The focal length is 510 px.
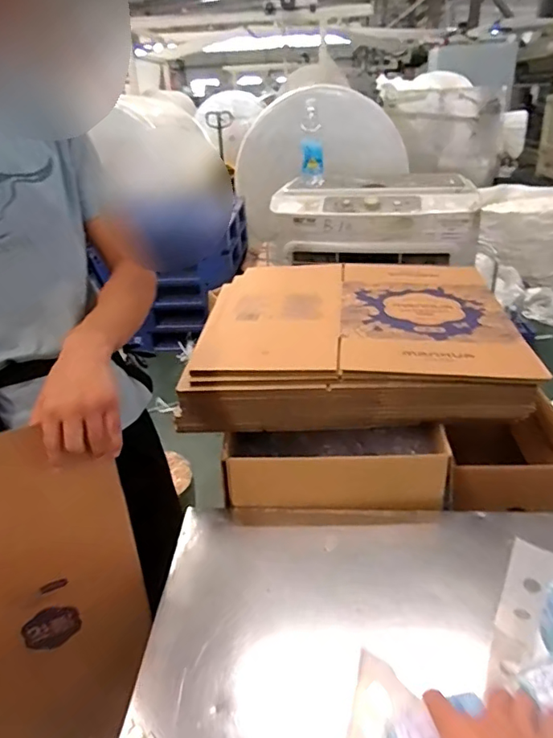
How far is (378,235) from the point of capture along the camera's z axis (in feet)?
4.850

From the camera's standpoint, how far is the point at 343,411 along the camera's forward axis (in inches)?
34.65

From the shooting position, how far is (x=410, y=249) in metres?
1.478

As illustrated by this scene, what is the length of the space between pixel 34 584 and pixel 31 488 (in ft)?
0.518

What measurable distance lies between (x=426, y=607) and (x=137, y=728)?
15.20 inches

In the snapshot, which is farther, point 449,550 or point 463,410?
point 463,410

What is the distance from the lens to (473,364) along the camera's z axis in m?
0.878

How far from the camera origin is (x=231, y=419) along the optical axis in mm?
888

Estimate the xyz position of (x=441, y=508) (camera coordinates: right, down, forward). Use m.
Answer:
(0.272, 0.229, 0.846)

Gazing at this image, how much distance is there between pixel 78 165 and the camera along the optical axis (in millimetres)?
745

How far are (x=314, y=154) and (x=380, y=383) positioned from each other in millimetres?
1002

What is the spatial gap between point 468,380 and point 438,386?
5.2cm

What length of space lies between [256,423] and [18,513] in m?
0.401

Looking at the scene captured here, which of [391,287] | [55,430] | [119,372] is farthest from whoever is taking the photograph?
[391,287]

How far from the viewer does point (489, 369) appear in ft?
2.820

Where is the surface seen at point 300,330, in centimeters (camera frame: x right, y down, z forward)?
(4.7, -7.8, 102.4)

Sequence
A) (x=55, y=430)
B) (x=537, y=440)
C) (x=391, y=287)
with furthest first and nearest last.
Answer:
(x=391, y=287)
(x=537, y=440)
(x=55, y=430)

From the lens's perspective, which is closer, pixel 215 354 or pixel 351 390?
pixel 351 390

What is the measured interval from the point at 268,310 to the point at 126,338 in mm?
477

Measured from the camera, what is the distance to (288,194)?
5.158 feet

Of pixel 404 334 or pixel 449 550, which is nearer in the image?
pixel 449 550

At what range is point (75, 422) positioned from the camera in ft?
1.897

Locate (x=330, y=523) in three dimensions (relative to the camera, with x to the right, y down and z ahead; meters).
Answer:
(0.086, 0.245, 0.815)
